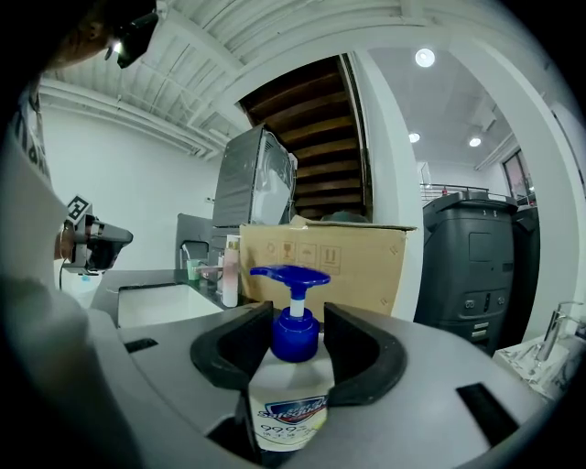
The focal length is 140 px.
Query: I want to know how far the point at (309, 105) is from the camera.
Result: I'd say 122.5 cm.
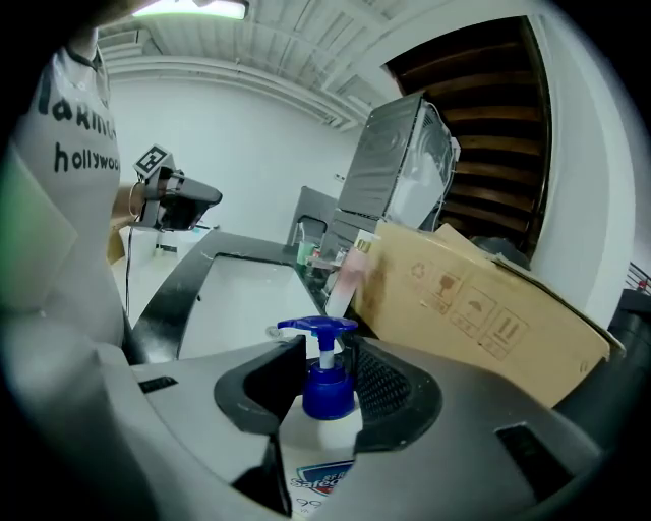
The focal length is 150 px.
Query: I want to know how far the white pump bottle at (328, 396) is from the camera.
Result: I'd say 7.5 cm.
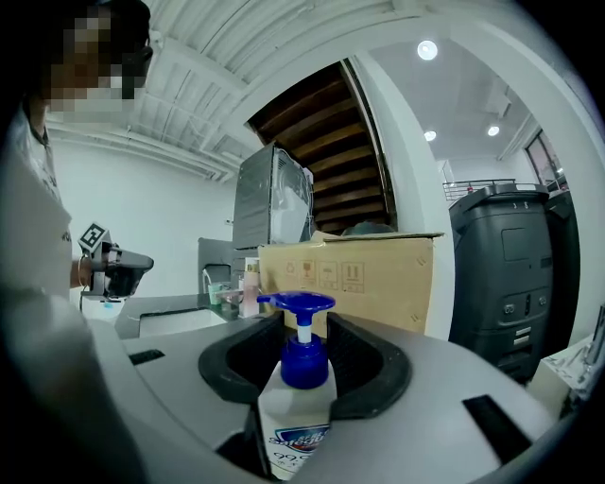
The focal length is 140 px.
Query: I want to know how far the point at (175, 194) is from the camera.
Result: I'd say 176.5 cm.
